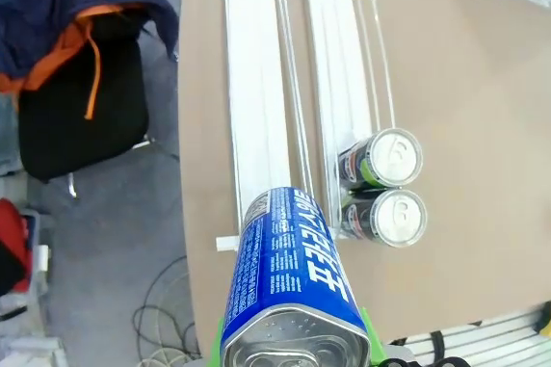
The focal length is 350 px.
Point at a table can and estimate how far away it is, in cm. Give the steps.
Location: (385, 161)
Opposite edges: (378, 132), (381, 187)
Span in pixels = √((381 − 378)² + (187 − 132)²) = 55 px
Real span ≈ 5.2 cm
Distance from the camera = focal length × real span / span in pixels = 350 × 5.2 / 55 = 33.1 cm
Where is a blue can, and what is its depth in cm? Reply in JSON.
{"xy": [295, 342], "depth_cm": 11.1}
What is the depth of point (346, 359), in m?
0.11
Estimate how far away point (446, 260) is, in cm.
48.1
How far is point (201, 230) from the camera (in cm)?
44.0
